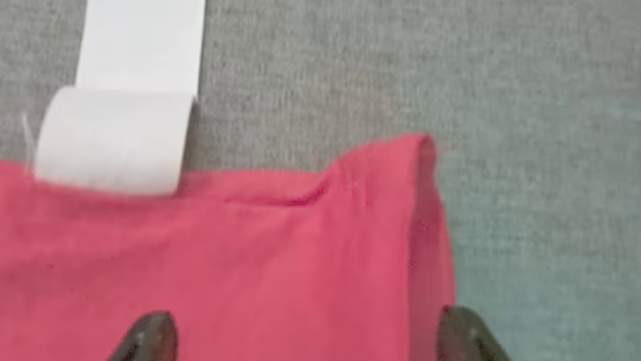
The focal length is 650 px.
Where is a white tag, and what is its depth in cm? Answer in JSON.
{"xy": [117, 118], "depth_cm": 12.4}
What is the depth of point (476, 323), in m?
0.10
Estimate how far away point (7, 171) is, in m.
0.12
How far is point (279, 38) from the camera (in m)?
0.14
